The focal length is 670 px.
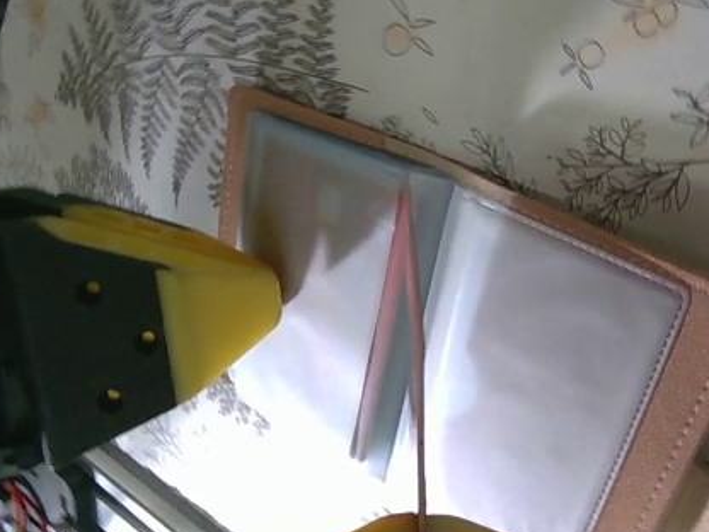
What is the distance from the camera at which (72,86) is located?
0.278 m

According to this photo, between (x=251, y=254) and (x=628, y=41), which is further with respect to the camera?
(x=251, y=254)

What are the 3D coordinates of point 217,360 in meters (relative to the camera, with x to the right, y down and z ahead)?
(-0.036, 0.025, 0.178)

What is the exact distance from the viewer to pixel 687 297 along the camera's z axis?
0.425 ft

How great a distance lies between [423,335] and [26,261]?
96 millimetres

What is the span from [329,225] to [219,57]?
0.238 feet

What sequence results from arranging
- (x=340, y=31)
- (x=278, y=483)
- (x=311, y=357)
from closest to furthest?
(x=340, y=31), (x=311, y=357), (x=278, y=483)

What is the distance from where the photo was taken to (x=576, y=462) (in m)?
0.151

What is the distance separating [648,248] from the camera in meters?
0.141

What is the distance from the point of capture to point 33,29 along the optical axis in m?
0.287

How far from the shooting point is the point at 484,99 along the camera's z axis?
16.0 cm

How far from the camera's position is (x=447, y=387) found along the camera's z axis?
173 mm

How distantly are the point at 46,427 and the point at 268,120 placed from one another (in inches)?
3.99

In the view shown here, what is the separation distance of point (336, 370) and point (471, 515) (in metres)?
0.057

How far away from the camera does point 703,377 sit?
13.2cm

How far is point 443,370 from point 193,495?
0.169 metres

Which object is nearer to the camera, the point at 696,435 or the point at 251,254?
the point at 696,435

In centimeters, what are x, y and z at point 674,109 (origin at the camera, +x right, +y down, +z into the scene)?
(6.5, -3.2, 13.2)

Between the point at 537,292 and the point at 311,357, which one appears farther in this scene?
the point at 311,357

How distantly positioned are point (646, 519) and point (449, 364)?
0.195ft

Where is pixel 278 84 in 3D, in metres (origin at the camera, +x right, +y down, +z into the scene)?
(-0.022, -0.054, 0.204)

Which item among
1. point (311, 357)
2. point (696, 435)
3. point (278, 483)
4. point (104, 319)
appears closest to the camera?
point (696, 435)

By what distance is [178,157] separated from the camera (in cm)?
24.4
